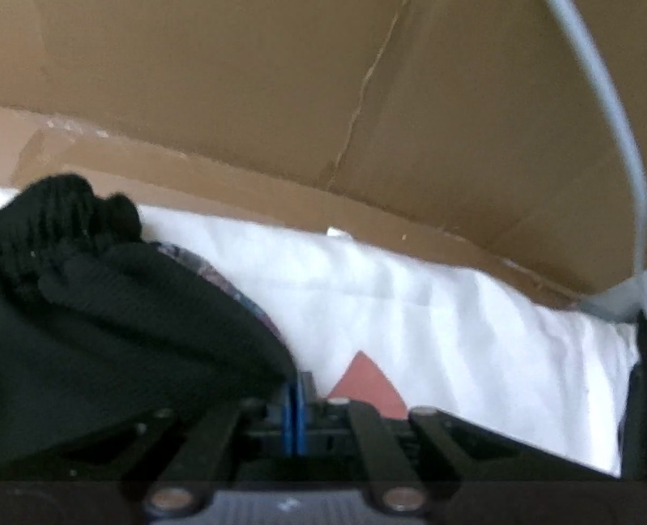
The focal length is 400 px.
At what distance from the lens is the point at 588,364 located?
0.720 ft

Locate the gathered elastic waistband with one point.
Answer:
[25, 228]

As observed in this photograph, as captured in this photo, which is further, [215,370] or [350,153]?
[350,153]

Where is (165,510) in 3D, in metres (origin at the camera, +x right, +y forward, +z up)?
(-0.025, 0.051, -0.040)

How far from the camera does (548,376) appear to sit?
20.6cm

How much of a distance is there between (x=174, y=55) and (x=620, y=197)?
0.283 meters

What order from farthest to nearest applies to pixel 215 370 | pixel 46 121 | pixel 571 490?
pixel 46 121
pixel 215 370
pixel 571 490

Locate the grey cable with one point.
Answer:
[623,136]

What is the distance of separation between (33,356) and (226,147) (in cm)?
16.8

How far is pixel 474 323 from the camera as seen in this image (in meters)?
0.211

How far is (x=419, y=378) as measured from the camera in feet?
0.631

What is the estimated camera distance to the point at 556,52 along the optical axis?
14.6 cm

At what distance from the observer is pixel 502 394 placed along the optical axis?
7.85 inches

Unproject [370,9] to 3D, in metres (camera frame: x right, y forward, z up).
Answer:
(0.024, 0.156, 0.119)

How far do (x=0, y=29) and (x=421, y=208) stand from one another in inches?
12.61

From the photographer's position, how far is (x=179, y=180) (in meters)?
0.221

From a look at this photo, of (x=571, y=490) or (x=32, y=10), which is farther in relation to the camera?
(x=32, y=10)

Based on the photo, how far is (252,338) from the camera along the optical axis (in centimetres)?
13.7

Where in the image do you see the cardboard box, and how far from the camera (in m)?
(238, 47), 0.182 m

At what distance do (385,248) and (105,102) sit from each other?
0.206 meters
